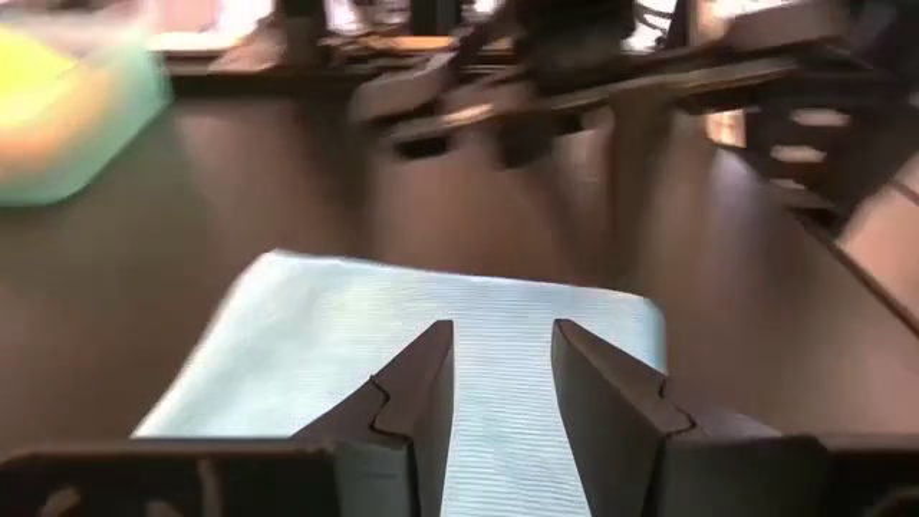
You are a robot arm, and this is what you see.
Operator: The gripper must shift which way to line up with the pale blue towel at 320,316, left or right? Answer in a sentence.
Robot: The lateral correction needed for the pale blue towel at 320,316 is to the left.
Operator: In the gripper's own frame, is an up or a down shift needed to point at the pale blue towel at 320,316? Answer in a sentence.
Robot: In the tool frame, pointing straight at the pale blue towel at 320,316 requires the gripper to move down.
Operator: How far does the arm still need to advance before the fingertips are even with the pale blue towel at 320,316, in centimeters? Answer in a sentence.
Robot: Projected onto the approach axis, the distance from the fingertips to the pale blue towel at 320,316 comes to 11.4 cm.
